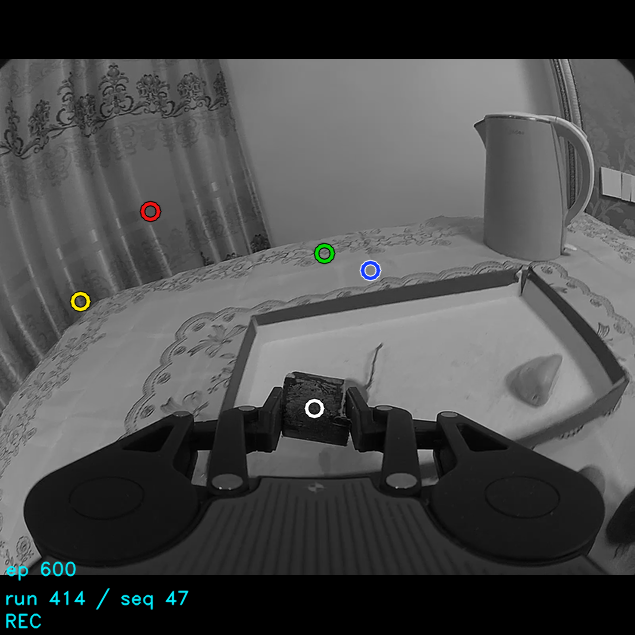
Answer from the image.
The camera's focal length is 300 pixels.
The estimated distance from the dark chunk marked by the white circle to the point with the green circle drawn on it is 0.424 metres.
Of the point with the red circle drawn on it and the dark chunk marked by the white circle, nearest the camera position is the dark chunk marked by the white circle.
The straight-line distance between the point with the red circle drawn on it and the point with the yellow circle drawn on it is 0.373 metres.
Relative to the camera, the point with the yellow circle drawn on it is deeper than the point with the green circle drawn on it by 0.188 metres.
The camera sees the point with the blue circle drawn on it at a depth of 0.424 metres.
